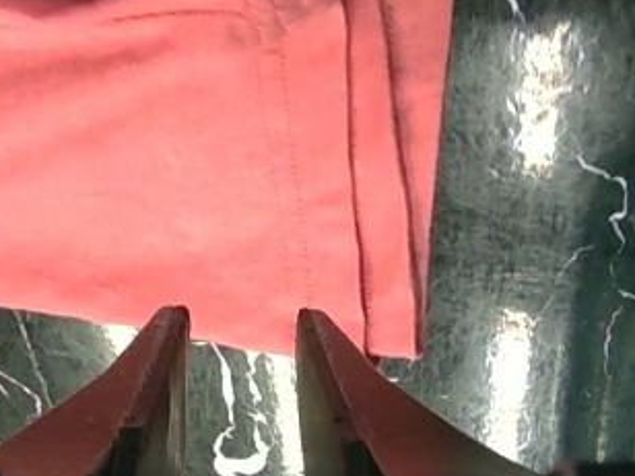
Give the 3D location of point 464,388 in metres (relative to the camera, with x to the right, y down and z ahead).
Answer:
(0.043, 0.044, 0.244)

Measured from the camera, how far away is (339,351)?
0.12 meters

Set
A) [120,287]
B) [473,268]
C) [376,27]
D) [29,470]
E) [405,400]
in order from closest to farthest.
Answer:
[29,470] → [405,400] → [376,27] → [473,268] → [120,287]

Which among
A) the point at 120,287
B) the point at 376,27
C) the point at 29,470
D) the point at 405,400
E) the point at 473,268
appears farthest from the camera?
the point at 120,287

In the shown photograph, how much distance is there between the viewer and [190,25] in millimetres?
182

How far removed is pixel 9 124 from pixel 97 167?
0.091 feet

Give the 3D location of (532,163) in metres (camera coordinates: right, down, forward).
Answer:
(0.050, -0.017, 0.192)

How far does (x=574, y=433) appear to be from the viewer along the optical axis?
0.24 meters

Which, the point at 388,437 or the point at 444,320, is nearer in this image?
the point at 388,437

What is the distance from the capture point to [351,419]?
0.09 meters

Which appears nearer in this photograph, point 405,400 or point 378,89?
point 405,400

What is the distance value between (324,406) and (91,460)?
0.03 metres

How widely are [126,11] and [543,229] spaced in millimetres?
112

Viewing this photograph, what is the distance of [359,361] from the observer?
115mm

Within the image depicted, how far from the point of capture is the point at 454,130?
0.629 ft

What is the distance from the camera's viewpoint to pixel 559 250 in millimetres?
205

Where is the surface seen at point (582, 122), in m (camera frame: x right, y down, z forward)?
(0.058, -0.026, 0.182)

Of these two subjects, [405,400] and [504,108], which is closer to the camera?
[405,400]

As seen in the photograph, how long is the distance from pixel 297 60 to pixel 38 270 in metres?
0.12

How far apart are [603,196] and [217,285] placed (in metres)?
0.11

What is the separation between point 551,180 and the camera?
193 mm

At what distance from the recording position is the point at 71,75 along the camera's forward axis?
20.1 centimetres

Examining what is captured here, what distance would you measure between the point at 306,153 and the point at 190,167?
3.5cm
